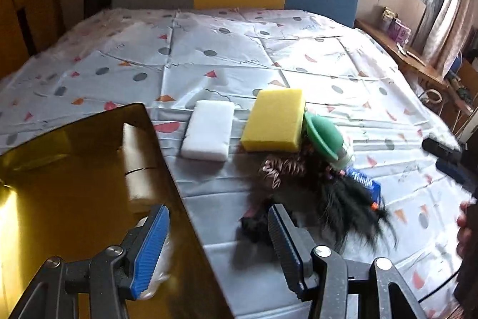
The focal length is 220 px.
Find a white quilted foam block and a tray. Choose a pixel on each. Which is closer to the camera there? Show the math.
White quilted foam block: pixel (208, 136), depth ≈ 27.6 cm
Tray: pixel (55, 195), depth ≈ 22.1 cm
Comparison: 22.1 < 27.6
Closer: tray
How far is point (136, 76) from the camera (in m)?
0.38
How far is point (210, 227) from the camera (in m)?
0.22
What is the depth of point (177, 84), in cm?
36.8
